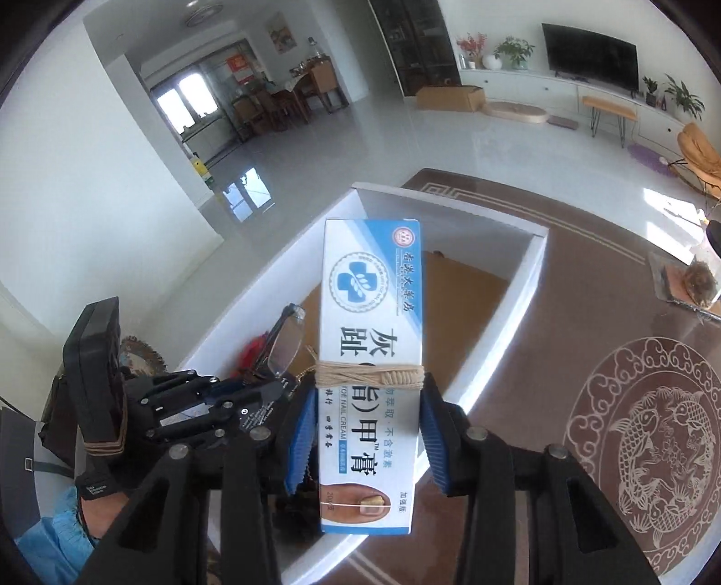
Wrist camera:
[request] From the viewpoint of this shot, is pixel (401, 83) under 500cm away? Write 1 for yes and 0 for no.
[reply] 1
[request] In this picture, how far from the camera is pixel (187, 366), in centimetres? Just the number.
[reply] 32.0
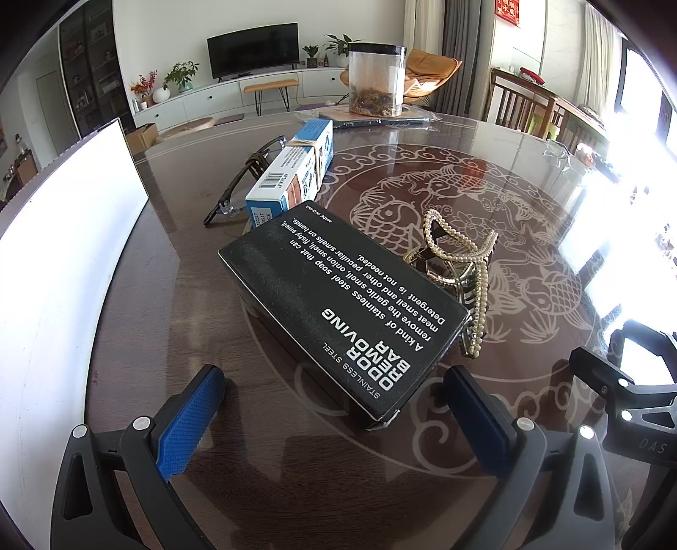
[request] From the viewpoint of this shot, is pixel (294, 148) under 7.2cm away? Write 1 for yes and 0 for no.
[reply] 0
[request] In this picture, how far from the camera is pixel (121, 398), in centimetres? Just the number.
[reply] 10.2
